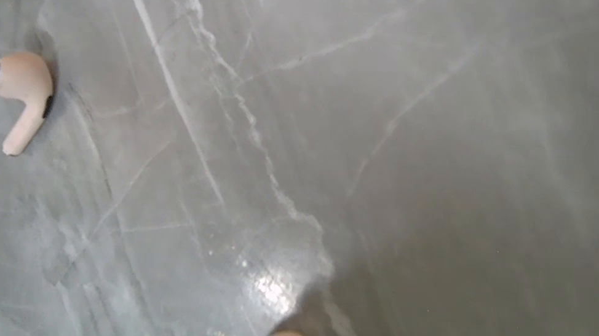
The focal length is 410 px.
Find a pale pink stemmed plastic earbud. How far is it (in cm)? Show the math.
Position in the image: (18, 74)
Endpoints: (14, 52), (32, 137)
Size in pixels = √((32 − 14)² + (137 − 52)²) = 87 px
Real size ≈ 2.6 cm
Distance = focal length × real size / size in pixels = 410 × 2.6 / 87 = 12.3 cm
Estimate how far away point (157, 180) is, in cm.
12.2
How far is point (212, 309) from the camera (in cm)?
11.7
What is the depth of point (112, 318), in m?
0.13
